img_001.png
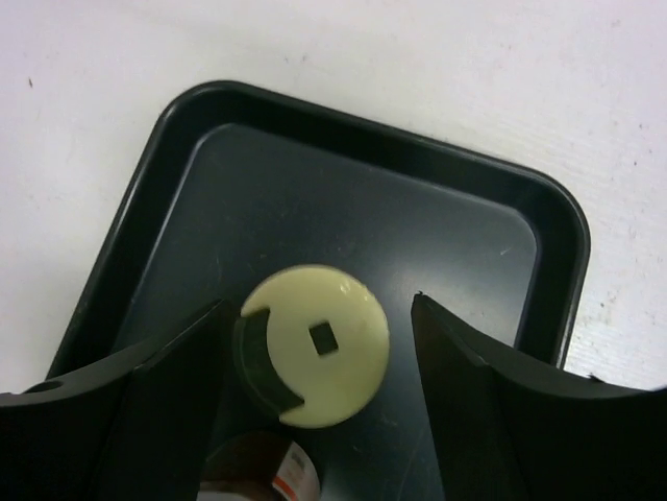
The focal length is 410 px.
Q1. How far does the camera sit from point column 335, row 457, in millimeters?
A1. 215

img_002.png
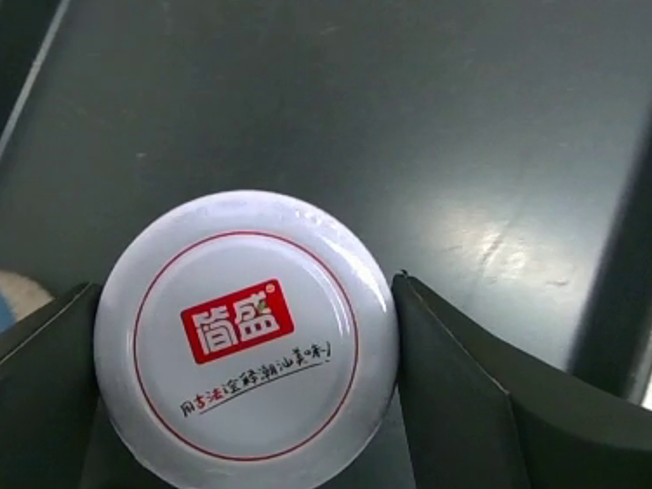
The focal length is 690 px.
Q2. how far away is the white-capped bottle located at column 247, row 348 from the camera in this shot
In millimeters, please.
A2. 130

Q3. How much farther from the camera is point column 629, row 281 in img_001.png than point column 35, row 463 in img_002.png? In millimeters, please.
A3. 126

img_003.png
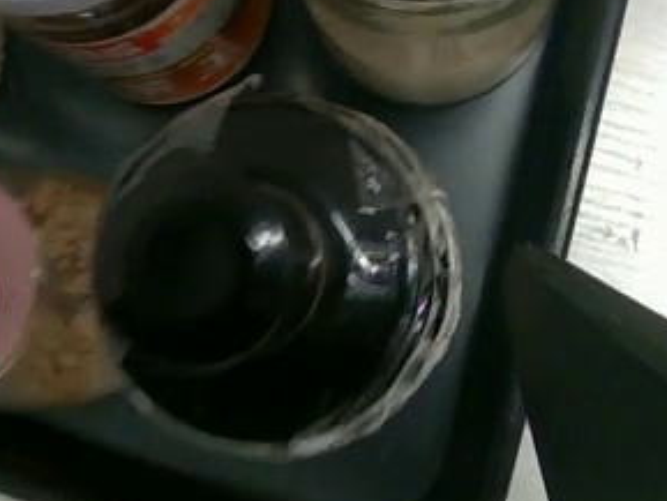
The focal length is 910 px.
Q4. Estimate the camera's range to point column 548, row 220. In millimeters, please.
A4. 228

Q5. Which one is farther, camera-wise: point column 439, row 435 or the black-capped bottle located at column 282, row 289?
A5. point column 439, row 435

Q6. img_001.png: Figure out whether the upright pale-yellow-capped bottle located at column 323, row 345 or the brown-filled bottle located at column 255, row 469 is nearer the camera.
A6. upright pale-yellow-capped bottle

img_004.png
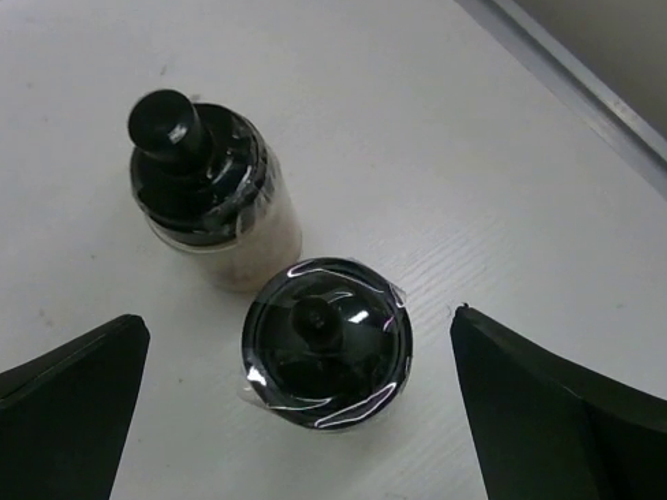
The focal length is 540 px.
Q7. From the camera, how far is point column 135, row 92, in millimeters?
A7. 359

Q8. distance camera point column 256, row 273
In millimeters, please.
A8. 283

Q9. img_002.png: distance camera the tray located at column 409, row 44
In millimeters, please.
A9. 239

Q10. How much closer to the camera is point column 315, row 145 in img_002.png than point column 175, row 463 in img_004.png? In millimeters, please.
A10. 47

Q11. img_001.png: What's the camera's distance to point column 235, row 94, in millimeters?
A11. 227

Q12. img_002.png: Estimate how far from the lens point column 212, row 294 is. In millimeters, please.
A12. 130

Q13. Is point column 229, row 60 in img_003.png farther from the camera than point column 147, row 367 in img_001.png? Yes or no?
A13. Yes.

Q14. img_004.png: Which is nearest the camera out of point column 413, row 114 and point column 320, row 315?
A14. point column 320, row 315

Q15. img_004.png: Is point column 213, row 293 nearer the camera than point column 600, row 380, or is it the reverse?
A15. point column 600, row 380

